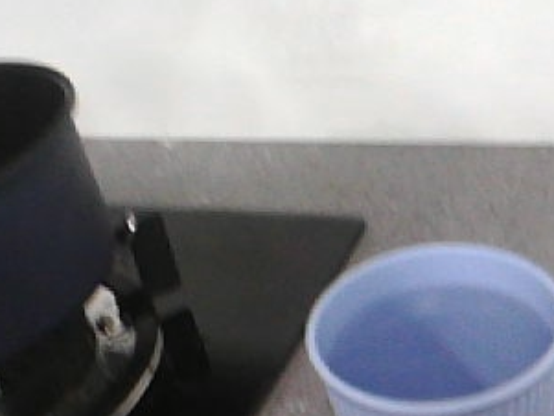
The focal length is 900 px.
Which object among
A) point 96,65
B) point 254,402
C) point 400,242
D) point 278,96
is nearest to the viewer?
point 254,402

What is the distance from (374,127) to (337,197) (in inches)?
2.93

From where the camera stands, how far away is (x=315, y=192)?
57.9cm

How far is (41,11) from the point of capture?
668mm

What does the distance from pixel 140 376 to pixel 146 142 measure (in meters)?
0.284

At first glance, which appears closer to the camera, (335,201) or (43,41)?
(335,201)

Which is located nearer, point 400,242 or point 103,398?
point 103,398

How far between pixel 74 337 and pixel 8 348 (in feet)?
0.223

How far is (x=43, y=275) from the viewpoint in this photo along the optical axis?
14.91 inches

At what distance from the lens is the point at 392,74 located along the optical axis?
0.586 metres

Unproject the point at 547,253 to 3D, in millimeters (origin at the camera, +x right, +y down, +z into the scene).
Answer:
(145, 24, 477)

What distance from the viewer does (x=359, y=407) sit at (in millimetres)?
261

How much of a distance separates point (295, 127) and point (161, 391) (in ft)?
0.848

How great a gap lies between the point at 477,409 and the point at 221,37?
16.58 inches

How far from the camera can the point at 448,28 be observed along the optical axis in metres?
0.554

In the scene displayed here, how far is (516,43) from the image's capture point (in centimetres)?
54.3

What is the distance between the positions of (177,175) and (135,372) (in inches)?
8.60

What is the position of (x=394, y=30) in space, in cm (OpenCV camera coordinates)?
(7.3, -11.0, 56.8)

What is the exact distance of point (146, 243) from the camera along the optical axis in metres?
0.470

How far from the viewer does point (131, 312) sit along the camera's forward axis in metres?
0.482

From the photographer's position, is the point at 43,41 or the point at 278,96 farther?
the point at 43,41

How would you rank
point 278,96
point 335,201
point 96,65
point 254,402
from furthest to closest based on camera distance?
point 96,65 → point 278,96 → point 335,201 → point 254,402

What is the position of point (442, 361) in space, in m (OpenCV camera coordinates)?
(0.062, 0.057, 0.330)
